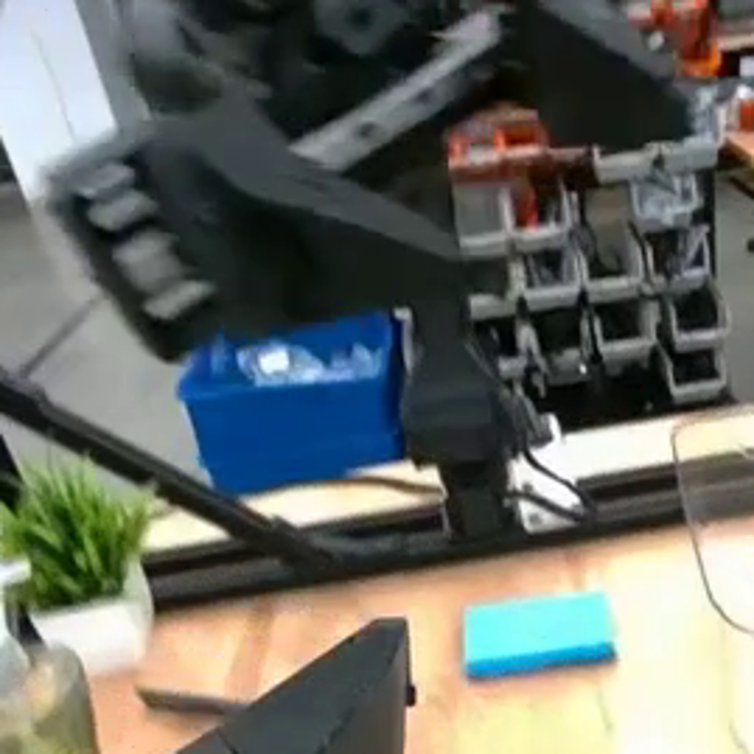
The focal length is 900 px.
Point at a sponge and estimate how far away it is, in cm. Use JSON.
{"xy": [539, 632], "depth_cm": 63.5}
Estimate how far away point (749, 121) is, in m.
2.282
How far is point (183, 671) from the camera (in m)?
0.680
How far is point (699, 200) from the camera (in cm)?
222.3
